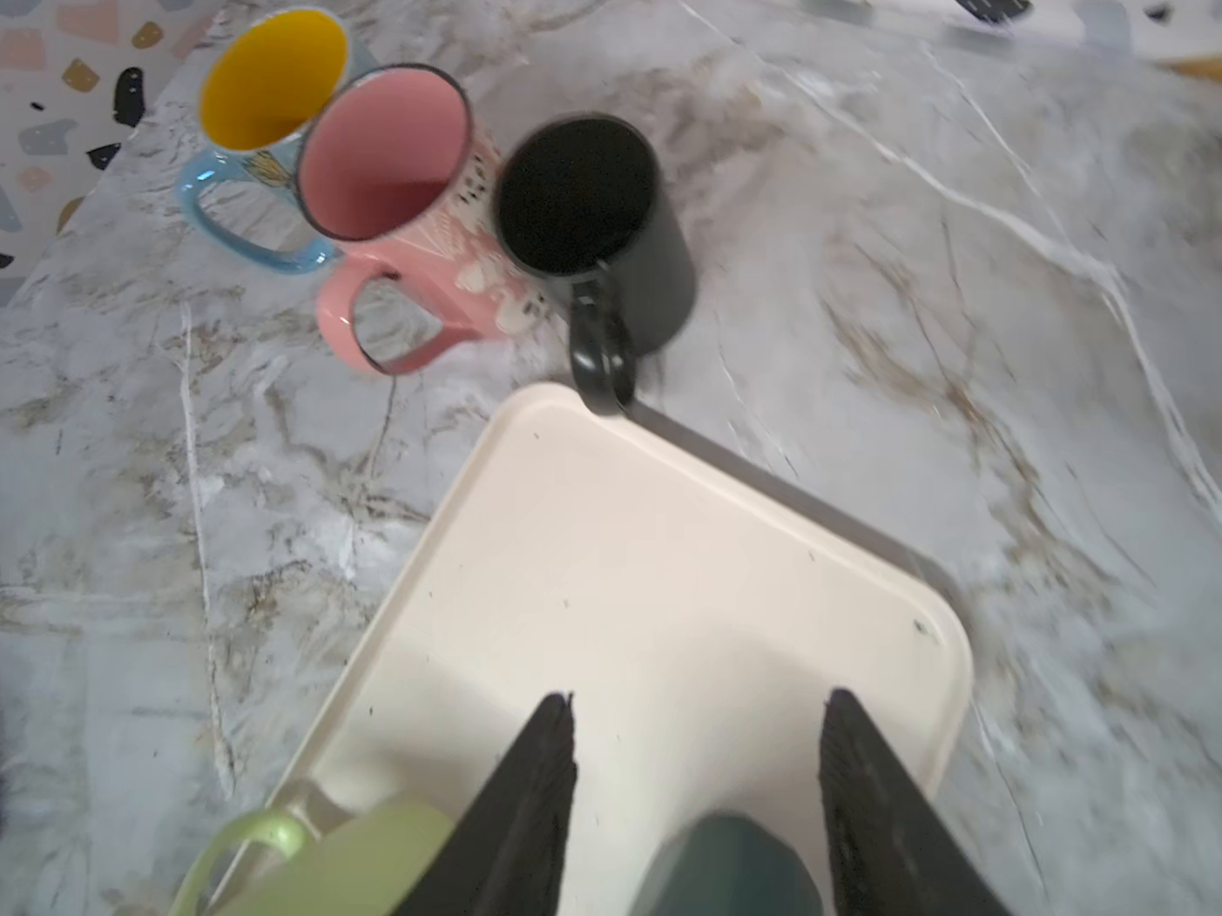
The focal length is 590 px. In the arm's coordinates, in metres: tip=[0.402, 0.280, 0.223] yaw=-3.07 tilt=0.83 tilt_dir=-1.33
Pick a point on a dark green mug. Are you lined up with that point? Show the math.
Dark green mug: at (725, 865)
Where the gripper would land if it went straight down: (769, 652)
Error right in the image ≈ -0.020 m
Error up in the image ≈ -0.076 m
Image right, in the arm's axes = (cos(yaw), sin(yaw)) = (cos(-3.07), sin(-3.07)) = (-0.997, -0.072)
Image up, in the arm's axes = (-sin(yaw), cos(yaw)) = (0.072, -0.997)
Move = error right × image right + error up × image up = -0.020 × (-0.997, -0.072) + (-0.076) × (0.072, -0.997) = (0.014, 0.077) m
Goal = tip + move = (0.402, 0.280) + (0.014, 0.077) = (0.416, 0.357) m
Distance to move = √(0.014² + 0.077²) = 0.078 m
Lined up (within 0.02 m)? 0.078 ≥ 0.02, so no
